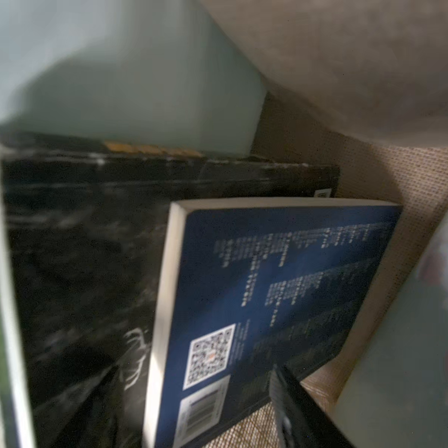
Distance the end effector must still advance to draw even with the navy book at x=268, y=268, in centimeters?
Close to 3.3 centimeters.
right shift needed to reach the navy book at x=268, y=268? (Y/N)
Y
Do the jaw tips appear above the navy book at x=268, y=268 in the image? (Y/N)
N.
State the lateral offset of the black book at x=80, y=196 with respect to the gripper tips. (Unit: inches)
Roughly 1.1 inches left.
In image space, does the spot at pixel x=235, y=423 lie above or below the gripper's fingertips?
The spot at pixel x=235, y=423 appears below the gripper's fingertips in the picture.
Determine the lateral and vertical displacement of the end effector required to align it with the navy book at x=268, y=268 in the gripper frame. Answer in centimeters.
The gripper should go 3.5 centimeters right and 2.2 centimeters up.
